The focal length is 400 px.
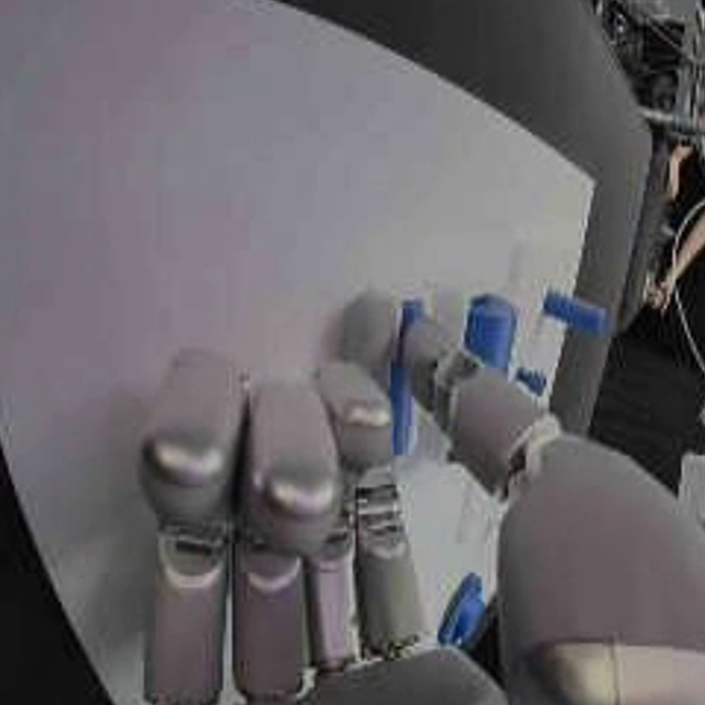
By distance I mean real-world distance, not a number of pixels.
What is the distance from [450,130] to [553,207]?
134mm

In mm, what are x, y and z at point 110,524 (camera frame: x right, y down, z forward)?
(-64, 32, 89)

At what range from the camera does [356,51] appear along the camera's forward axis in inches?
4.33

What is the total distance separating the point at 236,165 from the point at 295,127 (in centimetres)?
1.9

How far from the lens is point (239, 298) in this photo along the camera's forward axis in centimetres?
10.5

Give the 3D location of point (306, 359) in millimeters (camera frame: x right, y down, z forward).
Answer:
(-14, 2, 126)

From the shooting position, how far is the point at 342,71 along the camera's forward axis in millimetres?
109

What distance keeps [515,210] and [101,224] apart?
0.19 meters

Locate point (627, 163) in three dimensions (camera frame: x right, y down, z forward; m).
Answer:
(0.327, -0.203, 0.396)

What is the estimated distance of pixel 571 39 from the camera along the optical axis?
8.37 inches

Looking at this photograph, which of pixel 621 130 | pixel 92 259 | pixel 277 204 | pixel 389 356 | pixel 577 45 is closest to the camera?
pixel 92 259

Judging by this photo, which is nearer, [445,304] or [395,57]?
[395,57]

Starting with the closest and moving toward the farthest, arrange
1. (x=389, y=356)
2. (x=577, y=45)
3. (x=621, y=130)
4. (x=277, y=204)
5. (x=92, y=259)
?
(x=92, y=259), (x=277, y=204), (x=389, y=356), (x=577, y=45), (x=621, y=130)

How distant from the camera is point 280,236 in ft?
0.36

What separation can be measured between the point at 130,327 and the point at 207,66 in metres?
0.05

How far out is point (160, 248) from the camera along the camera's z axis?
87mm

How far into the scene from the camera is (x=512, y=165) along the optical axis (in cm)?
19.0

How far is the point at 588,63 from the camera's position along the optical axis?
9.51 inches

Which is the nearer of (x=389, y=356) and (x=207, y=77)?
(x=207, y=77)

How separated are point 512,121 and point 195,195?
16.1cm

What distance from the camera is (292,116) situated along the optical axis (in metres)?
0.10

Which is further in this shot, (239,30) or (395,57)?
(395,57)
